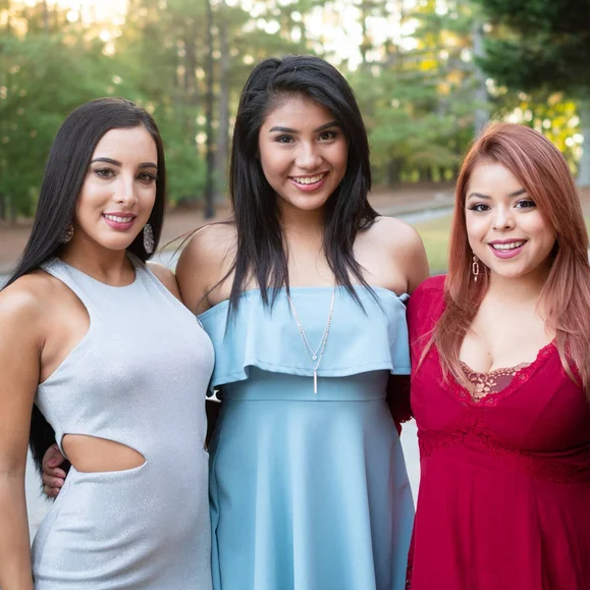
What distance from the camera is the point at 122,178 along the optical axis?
2309 mm

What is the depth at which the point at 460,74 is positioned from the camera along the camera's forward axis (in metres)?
34.7

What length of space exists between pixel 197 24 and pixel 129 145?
2757 centimetres

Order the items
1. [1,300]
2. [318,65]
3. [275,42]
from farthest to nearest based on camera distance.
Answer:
[275,42], [318,65], [1,300]

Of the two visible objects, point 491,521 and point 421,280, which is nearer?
point 491,521

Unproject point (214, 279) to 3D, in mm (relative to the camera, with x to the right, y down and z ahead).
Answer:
(-262, -50, 2786)

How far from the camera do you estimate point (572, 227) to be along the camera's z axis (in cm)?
232

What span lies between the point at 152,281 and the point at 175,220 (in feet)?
89.6

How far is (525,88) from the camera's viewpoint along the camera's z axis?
13288 millimetres

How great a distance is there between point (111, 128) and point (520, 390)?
128cm

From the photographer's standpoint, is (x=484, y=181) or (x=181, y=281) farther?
(x=181, y=281)

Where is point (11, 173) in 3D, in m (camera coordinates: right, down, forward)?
(-7.12, -3.05, 21.55)

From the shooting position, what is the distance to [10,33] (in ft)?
68.5

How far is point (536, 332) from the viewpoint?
92.4 inches

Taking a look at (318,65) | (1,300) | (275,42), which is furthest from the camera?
(275,42)

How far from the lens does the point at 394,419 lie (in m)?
2.89

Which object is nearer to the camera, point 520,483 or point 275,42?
point 520,483

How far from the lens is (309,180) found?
268cm

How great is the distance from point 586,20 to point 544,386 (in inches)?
435

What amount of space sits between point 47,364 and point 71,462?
0.28 meters

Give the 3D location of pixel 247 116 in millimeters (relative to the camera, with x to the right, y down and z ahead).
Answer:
(-156, -582, 2792)

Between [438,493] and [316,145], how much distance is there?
43.8 inches

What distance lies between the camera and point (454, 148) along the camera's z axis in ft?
128
